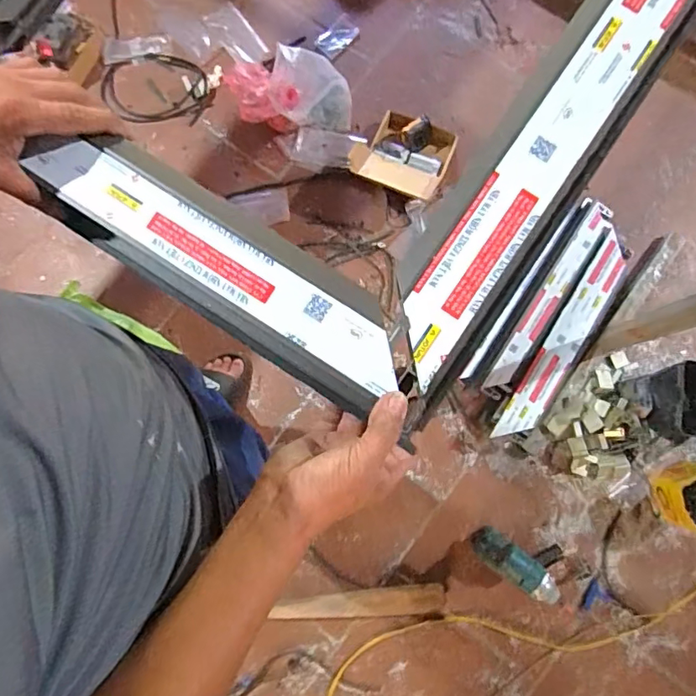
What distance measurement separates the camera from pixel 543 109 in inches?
17.08

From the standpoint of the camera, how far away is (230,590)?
1.187ft

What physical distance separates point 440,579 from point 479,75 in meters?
1.27

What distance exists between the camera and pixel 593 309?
1220mm

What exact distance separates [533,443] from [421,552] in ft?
1.17

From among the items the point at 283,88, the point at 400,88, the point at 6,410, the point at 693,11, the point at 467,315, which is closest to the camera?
the point at 6,410

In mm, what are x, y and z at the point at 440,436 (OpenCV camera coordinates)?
(219, 208, 1260)

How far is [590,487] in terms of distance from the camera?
1227 mm

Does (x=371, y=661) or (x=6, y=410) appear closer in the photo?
(x=6, y=410)

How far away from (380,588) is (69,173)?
1.07 meters

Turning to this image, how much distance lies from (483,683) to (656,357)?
2.813 ft

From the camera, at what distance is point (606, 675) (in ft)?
3.86

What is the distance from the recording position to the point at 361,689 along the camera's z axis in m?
1.20

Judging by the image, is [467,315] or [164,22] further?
[164,22]

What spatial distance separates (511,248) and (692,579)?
1166 mm

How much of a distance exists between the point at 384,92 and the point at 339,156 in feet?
0.79

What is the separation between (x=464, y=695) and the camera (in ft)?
3.90

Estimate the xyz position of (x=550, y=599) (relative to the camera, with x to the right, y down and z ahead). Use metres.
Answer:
(0.380, 0.471, 0.990)

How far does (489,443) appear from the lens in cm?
125.8

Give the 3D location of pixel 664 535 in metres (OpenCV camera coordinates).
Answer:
(0.723, 0.427, 1.193)

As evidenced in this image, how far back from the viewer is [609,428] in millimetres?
1199

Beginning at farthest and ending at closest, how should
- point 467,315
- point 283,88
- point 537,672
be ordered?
1. point 283,88
2. point 537,672
3. point 467,315

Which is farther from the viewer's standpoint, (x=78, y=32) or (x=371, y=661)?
(x=78, y=32)
